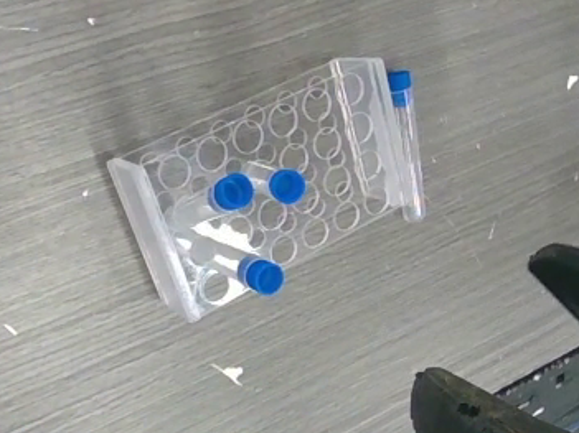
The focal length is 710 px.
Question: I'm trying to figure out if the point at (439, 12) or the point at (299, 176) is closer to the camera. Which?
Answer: The point at (299, 176)

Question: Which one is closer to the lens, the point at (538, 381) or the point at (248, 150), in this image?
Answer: The point at (248, 150)

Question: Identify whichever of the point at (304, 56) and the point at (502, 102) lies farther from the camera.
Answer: The point at (502, 102)

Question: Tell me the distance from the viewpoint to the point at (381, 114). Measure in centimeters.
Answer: Approx. 36.4cm

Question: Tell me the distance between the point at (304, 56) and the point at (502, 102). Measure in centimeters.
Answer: Approx. 14.2cm

